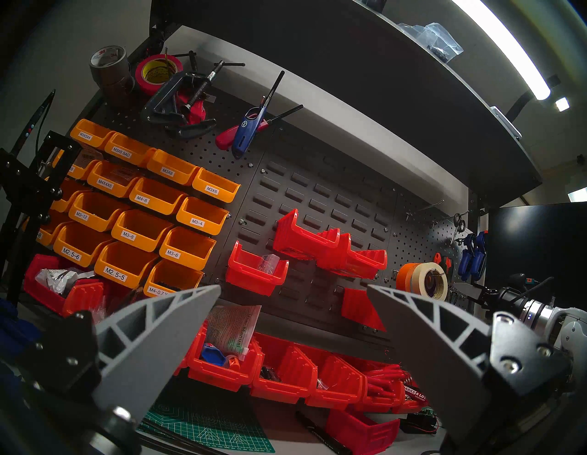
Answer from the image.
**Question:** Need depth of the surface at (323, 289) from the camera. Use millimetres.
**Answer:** I'd estimate 589 mm.

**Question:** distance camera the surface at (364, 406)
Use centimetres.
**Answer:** Somewhere near 37.6 cm.

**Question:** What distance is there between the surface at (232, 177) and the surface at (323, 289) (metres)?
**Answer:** Just about 0.377 m.

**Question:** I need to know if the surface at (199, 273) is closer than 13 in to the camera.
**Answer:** no

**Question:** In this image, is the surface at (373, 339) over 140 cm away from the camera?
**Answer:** no

